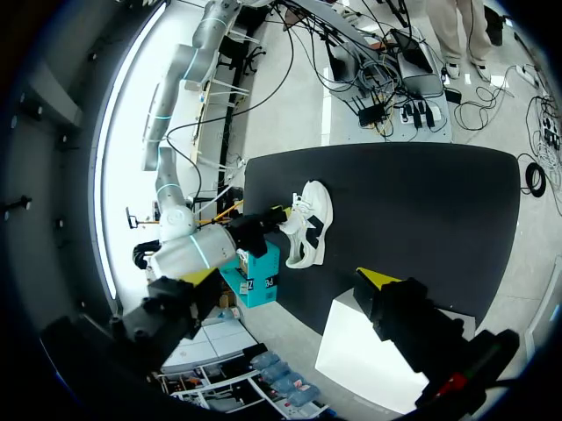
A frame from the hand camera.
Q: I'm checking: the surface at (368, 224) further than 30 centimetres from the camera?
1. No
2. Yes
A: 2. Yes
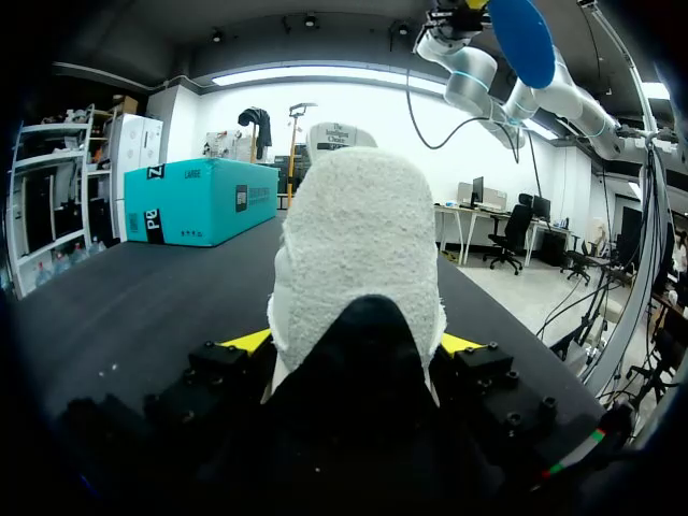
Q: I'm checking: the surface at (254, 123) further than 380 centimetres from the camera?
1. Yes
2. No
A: 2. No
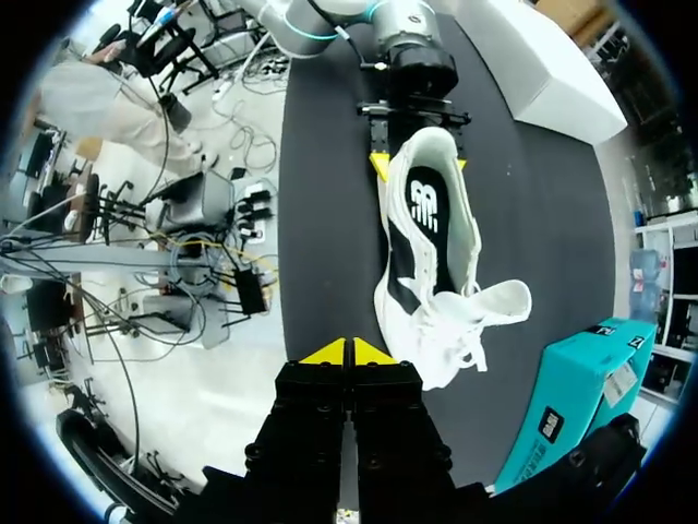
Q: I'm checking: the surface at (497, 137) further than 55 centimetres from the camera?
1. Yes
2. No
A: 2. No
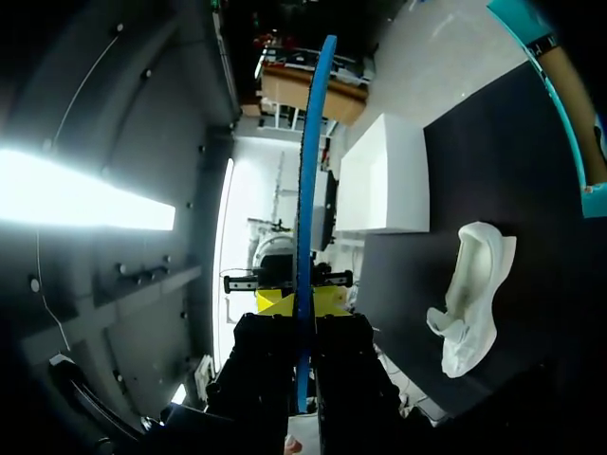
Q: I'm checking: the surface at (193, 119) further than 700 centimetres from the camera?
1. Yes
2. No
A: 2. No
